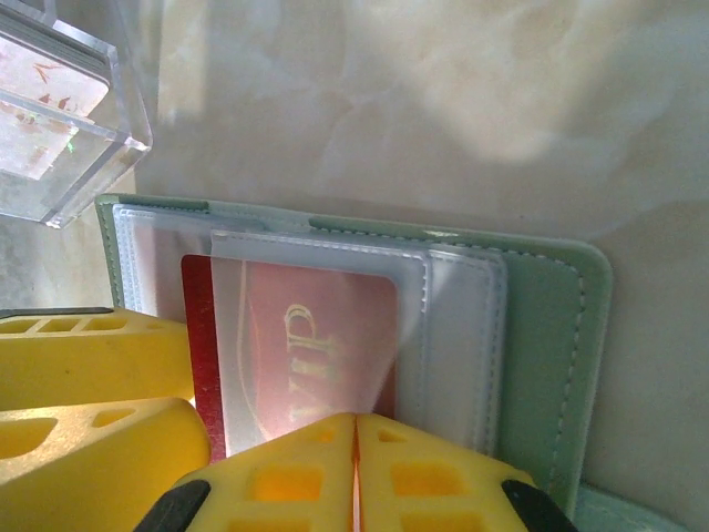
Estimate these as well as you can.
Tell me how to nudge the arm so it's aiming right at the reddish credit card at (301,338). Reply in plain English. 12 mm to the left and 17 mm up in the gripper's own frame.
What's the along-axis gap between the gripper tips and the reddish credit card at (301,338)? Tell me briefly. Still 11 mm.
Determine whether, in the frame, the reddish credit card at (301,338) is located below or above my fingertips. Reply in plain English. The reddish credit card at (301,338) appears above the fingertips in the frame.
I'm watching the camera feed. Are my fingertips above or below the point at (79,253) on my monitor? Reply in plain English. The fingertips appear below the point at (79,253) in the photo.
